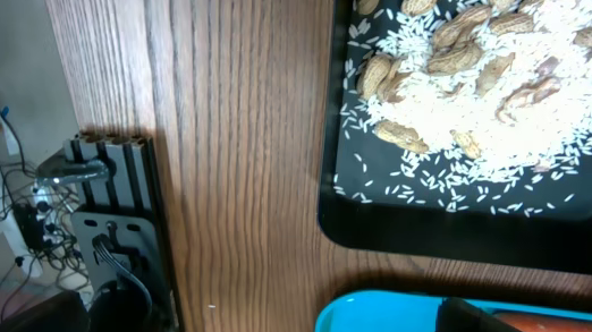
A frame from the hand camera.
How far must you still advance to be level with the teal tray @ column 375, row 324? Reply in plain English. Something like 15.4 cm.
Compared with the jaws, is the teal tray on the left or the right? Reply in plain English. Hmm, right.
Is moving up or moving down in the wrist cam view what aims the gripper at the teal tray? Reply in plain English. Down, in the camera frame.
